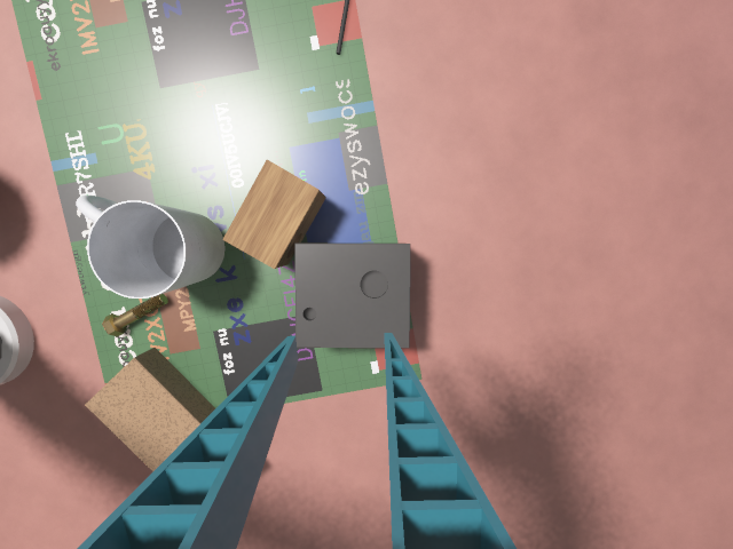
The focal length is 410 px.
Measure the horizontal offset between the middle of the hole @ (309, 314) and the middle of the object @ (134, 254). 13 cm
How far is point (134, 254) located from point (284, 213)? 14 cm
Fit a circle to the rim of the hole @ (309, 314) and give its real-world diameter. 1 cm
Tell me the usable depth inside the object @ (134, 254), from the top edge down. 8 cm
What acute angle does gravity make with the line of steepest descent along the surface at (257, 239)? 90 degrees
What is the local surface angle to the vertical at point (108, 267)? 1 degree
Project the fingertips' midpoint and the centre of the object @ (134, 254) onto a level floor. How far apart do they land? 16 cm
